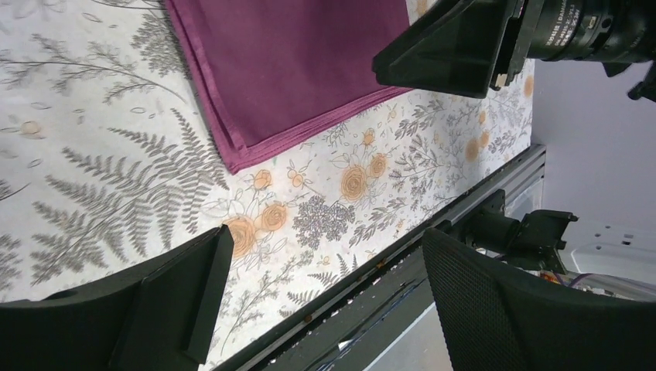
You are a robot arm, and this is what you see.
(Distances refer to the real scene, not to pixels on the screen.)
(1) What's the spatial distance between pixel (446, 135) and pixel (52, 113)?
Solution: 440 millimetres
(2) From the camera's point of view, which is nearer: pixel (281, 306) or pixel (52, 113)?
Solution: pixel (52, 113)
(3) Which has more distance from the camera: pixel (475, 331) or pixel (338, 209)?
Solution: pixel (338, 209)
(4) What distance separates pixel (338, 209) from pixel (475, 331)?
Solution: 279 millimetres
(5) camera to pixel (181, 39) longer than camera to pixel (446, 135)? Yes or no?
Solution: no
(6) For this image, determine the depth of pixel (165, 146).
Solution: 245 millimetres
